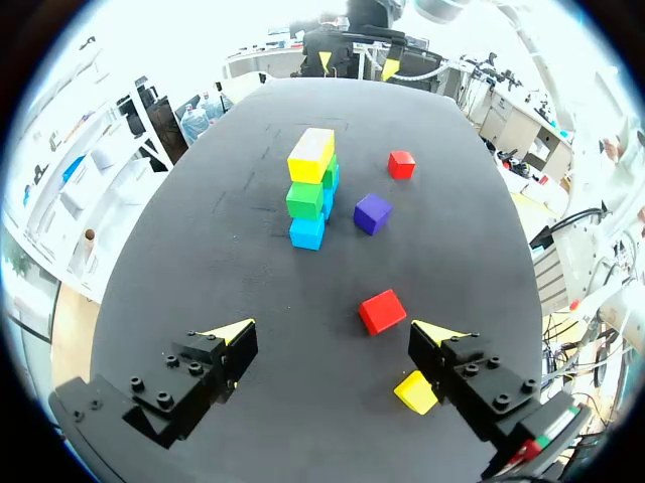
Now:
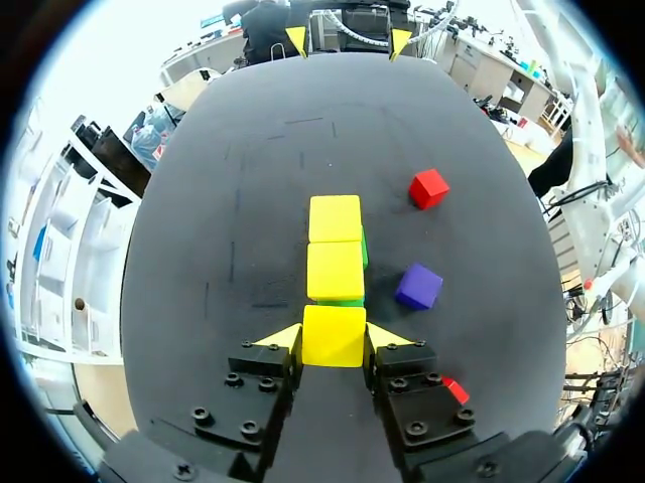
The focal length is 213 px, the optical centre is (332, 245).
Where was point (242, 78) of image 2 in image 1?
[291, 85]
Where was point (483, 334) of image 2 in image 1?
[433, 279]
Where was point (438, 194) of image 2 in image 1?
[405, 165]
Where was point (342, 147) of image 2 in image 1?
[348, 136]
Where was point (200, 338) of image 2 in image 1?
[200, 226]
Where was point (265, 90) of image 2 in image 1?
[307, 95]
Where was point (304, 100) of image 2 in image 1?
[333, 106]
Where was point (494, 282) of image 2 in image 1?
[451, 241]
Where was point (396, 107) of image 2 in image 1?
[401, 121]
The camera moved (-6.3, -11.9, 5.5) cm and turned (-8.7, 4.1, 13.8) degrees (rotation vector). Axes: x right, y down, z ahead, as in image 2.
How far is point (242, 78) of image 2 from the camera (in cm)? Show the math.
In image 1: (291, 85)
Lens distortion: too large to triangulate
Depth: about 38.7 cm
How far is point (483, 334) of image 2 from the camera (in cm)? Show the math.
In image 1: (433, 279)
Lens distortion: too large to triangulate
Depth: about 17.2 cm
